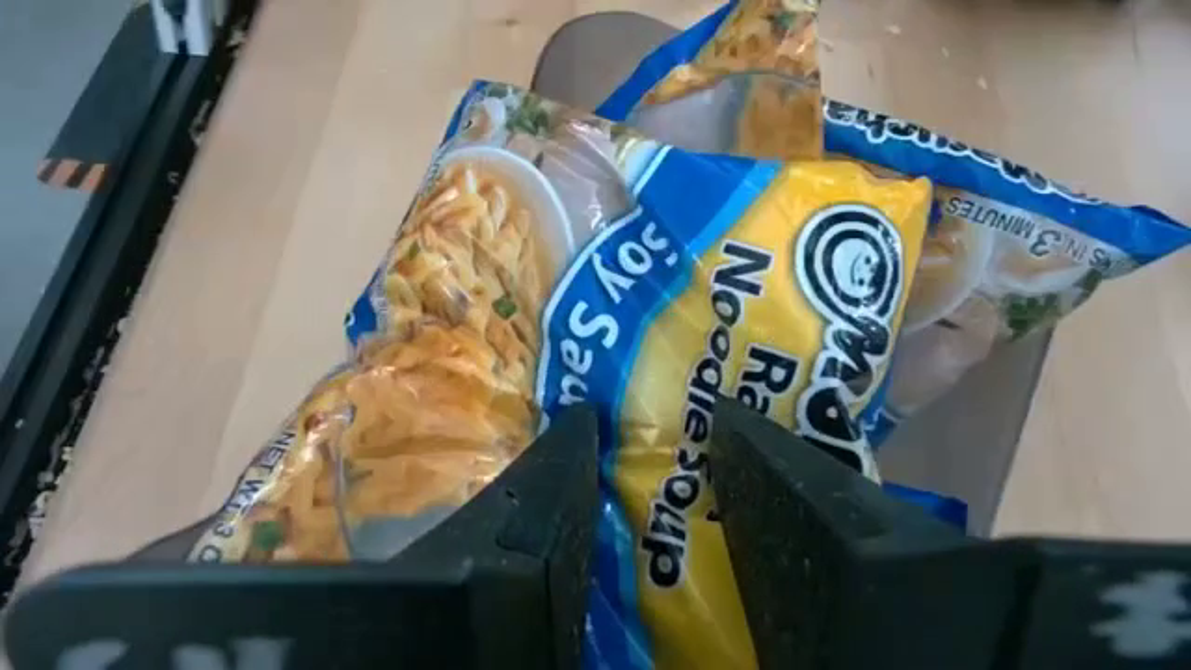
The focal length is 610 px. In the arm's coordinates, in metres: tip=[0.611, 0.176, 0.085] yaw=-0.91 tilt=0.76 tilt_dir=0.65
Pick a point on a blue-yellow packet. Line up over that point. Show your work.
Blue-yellow packet: at (747, 319)
Going straight down, the gripper lands at: (651, 439)
Error right in the image ≈ 0.017 m
Error up in the image ≈ 0.019 m
Image right, in the arm's axes = (cos(yaw), sin(yaw)) = (cos(-0.91), sin(-0.91)) = (0.614, -0.790)
Image up, in the arm's axes = (-sin(yaw), cos(yaw)) = (0.790, 0.614)
Move = error right · image right + error up · image up = 0.017 · (0.614, -0.790) + 0.019 · (0.790, 0.614) = (0.025, -0.002) m
Target = tip + move = (0.611, 0.176) + (0.025, -0.002) = (0.636, 0.174) m
Distance to move = √(0.025² + (-0.002)²) = 0.025 m
Lined up to begin with (within 0.02 m)? 0.025 ≥ 0.02, so no
